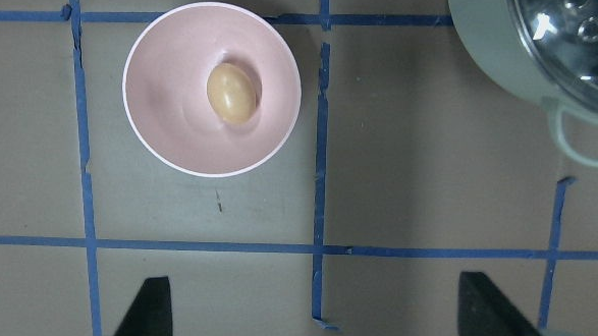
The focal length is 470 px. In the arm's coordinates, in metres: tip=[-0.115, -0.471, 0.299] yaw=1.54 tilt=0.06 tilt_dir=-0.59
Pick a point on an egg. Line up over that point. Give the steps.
Egg: pixel (229, 87)
Where the gripper would land: (299, 124)
Gap right in the picture ≈ -0.062 m
Gap up in the picture ≈ 0.043 m
Picture right, in the arm's axes = (cos(yaw), sin(yaw)) = (cos(1.54), sin(1.54)) = (0.031, 1.000)
Picture up, in the arm's axes = (-sin(yaw), cos(yaw)) = (-1.000, 0.031)
Move = gap right · picture right + gap up · picture up = -0.062 · (0.031, 1.000) + 0.043 · (-1.000, 0.031) = (-0.045, -0.061) m
Goal = tip + move = (-0.115, -0.471) + (-0.045, -0.061) = (-0.160, -0.532) m
Length of the move = √((-0.045)² + (-0.061)²) = 0.076 m
Already lined up (within 0.02 m)? 0.076 ≥ 0.02, so no
